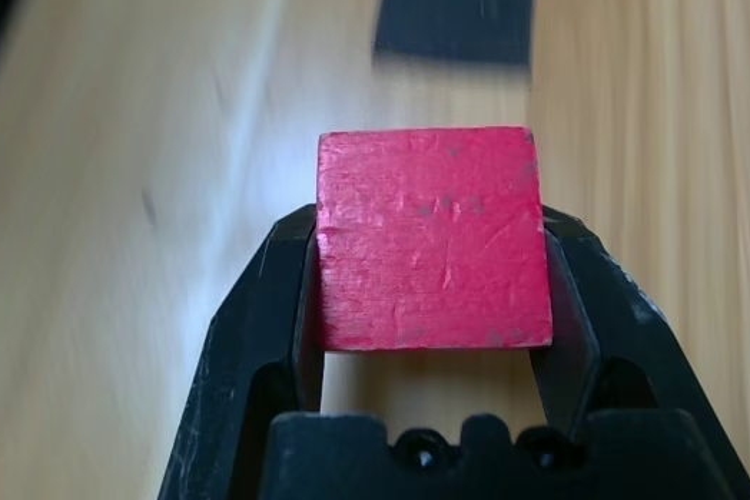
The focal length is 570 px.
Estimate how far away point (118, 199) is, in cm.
16.2
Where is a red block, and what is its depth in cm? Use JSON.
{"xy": [432, 241], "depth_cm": 10.6}
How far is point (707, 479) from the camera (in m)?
0.056
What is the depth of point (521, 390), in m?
0.139
